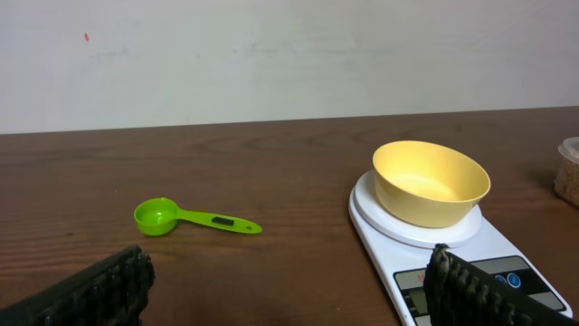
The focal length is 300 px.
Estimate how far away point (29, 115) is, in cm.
52.8
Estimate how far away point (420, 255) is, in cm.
28.6
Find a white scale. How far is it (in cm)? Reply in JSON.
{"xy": [399, 243], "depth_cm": 29.7}
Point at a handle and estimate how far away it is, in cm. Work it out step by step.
Position in the image: (218, 221)
Opposite edges: (178, 213), (260, 229)
Span in the image = sqrt((260 - 178)^2 + (229 - 213)^2) = 84 px
Physical span: about 9.5 cm
Depth = focal length * physical span / span in the image = 300 * 9.5 / 84 = 33.9 cm
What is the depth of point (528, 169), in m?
0.484
